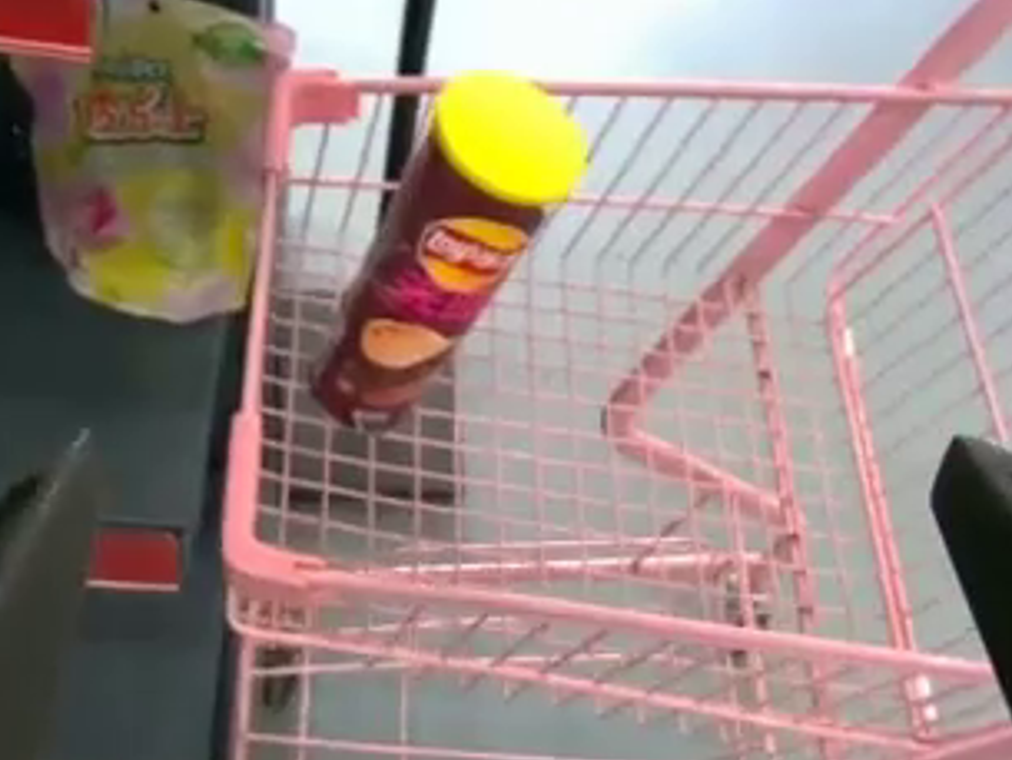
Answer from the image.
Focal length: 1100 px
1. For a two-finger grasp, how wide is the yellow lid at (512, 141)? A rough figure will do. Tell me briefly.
Around 7 cm across.
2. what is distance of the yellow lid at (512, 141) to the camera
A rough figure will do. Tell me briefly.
Approximately 46 cm.
